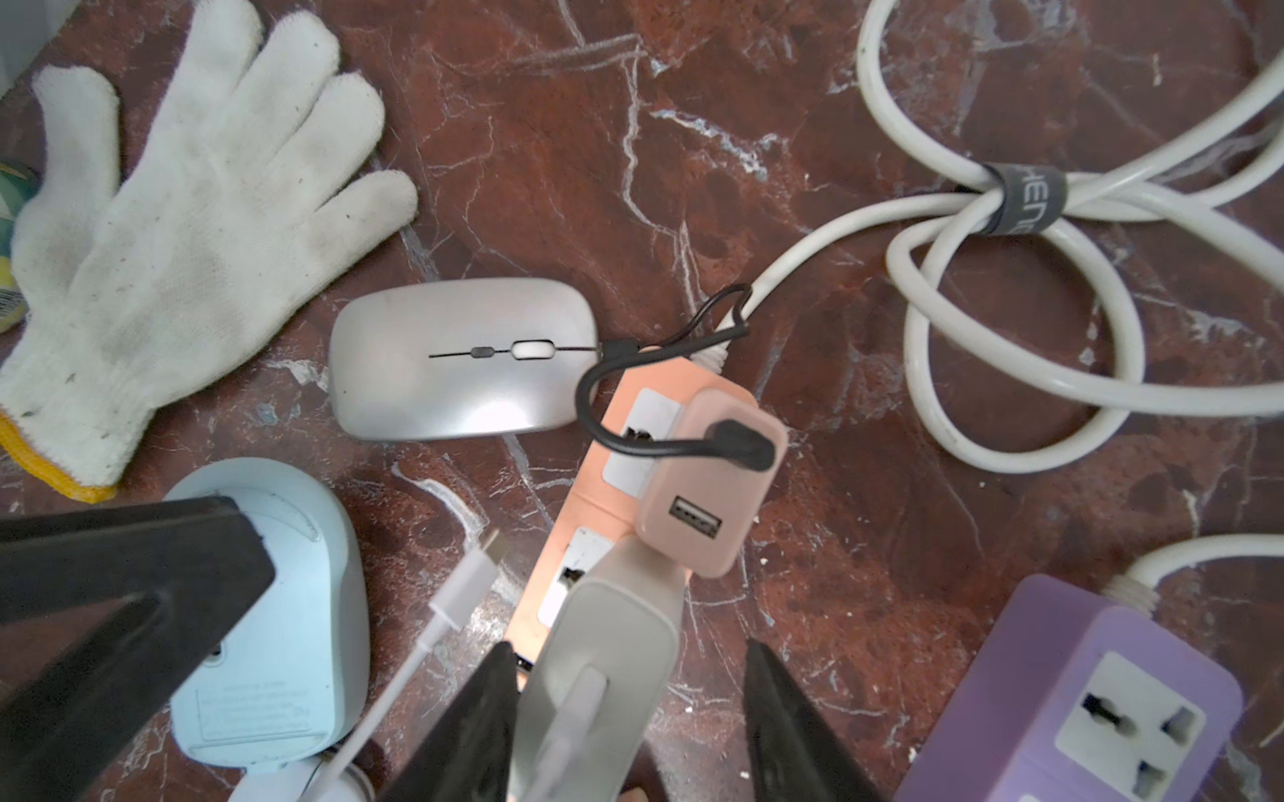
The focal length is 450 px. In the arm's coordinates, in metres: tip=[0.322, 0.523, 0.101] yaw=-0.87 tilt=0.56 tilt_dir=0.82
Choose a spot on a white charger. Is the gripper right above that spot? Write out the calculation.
White charger: pixel (606, 625)
Spot straight below the gripper: (629, 661)
Gap right in the image ≈ -0.004 m
Gap up in the image ≈ 0.008 m
Image right, in the arm's axes = (cos(yaw), sin(yaw)) = (cos(-0.87), sin(-0.87)) = (0.645, -0.764)
Image up, in the arm's axes = (-sin(yaw), cos(yaw)) = (0.764, 0.645)
Move = gap right × image right + gap up × image up = -0.004 × (0.645, -0.764) + 0.008 × (0.764, 0.645) = (0.004, 0.008) m
Goal = tip + move = (0.322, 0.523) + (0.004, 0.008) = (0.326, 0.531) m
Length of the move = √(0.004² + 0.008²) = 0.009 m
Lined up (within 0.02 m)? 0.009 < 0.02, so yes
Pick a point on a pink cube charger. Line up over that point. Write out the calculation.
Pink cube charger: pixel (716, 479)
Spot straight below the gripper: (629, 661)
Gap right in the image ≈ 0.020 m
Gap up in the image ≈ 0.034 m
Image right, in the arm's axes = (cos(yaw), sin(yaw)) = (cos(-0.87), sin(-0.87)) = (0.645, -0.764)
Image up, in the arm's axes = (-sin(yaw), cos(yaw)) = (0.764, 0.645)
Move = gap right × image right + gap up × image up = 0.020 × (0.645, -0.764) + 0.034 × (0.764, 0.645) = (0.039, 0.007) m
Goal = tip + move = (0.322, 0.523) + (0.039, 0.007) = (0.361, 0.530) m
Length of the move = √(0.039² + 0.007²) = 0.040 m
Lined up before the move (within 0.02 m)? 0.040 ≥ 0.02, so no
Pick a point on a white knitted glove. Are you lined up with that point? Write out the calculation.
White knitted glove: pixel (173, 222)
Spot straight below the gripper: (629, 661)
Gap right in the image ≈ -0.204 m
Gap up in the image ≈ 0.132 m
Image right, in the arm's axes = (cos(yaw), sin(yaw)) = (cos(-0.87), sin(-0.87)) = (0.645, -0.764)
Image up, in the arm's axes = (-sin(yaw), cos(yaw)) = (0.764, 0.645)
Move = gap right × image right + gap up × image up = -0.204 × (0.645, -0.764) + 0.132 × (0.764, 0.645) = (-0.031, 0.241) m
Goal = tip + move = (0.322, 0.523) + (-0.031, 0.241) = (0.291, 0.764) m
Length of the move = √((-0.031)² + 0.241²) = 0.243 m
Lined up (within 0.02 m)? 0.243 ≥ 0.02, so no
